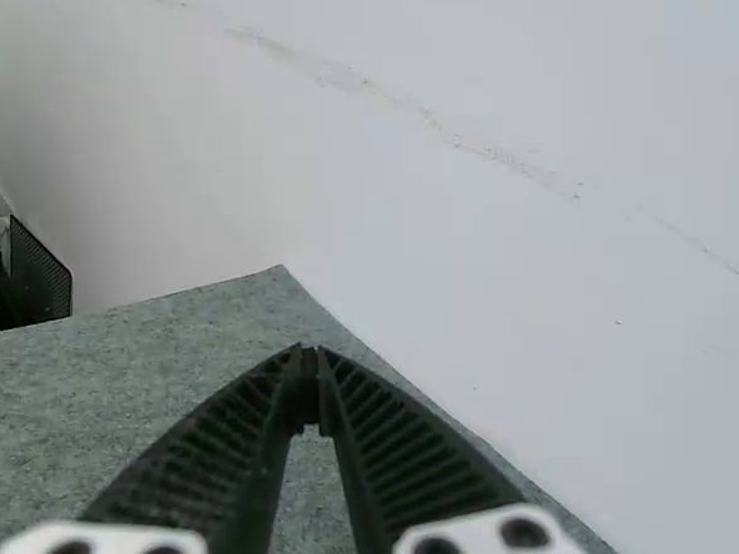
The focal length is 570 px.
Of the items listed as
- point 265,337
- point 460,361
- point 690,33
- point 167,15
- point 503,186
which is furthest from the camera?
point 167,15

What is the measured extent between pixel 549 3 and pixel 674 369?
0.664 ft

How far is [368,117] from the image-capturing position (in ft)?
1.333

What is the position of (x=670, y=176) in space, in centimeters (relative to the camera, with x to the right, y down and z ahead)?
(14.6, -4.9, 27.9)

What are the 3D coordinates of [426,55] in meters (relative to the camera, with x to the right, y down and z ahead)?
(0.036, -0.141, 0.359)

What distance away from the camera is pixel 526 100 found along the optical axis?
32.1 centimetres

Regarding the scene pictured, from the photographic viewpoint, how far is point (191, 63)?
55.0 cm

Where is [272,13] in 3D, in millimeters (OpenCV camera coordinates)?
(-77, -211, 450)

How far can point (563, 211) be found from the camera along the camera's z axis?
1.055 ft

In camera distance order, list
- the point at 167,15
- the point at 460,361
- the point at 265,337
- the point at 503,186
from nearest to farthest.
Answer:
the point at 503,186 < the point at 460,361 < the point at 265,337 < the point at 167,15

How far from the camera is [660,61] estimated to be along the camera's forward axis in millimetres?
270

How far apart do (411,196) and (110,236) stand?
0.562 m

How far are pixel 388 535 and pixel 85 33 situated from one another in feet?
2.586

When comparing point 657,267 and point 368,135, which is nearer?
point 657,267

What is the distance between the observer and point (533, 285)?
13.62 inches

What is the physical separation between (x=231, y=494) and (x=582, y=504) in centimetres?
33.3

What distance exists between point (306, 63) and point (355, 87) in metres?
0.057

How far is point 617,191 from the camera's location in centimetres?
29.8

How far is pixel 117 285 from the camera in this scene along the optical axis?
81.8cm

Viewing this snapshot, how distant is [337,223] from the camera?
0.456 m

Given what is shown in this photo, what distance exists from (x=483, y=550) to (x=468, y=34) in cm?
32.0

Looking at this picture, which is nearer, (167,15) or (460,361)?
(460,361)

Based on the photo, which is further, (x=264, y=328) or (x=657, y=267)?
(x=264, y=328)
